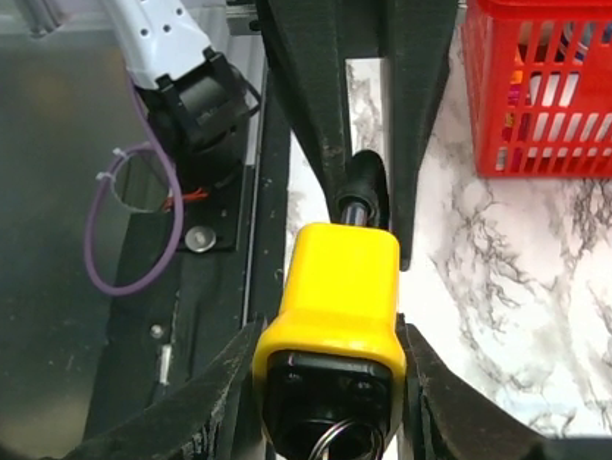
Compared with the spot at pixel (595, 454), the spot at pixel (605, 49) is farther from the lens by 15.4 in.
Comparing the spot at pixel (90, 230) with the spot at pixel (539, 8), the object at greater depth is the spot at pixel (90, 230).
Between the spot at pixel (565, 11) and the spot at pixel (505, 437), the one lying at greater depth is the spot at pixel (565, 11).
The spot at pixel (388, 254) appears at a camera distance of 4.7 in.
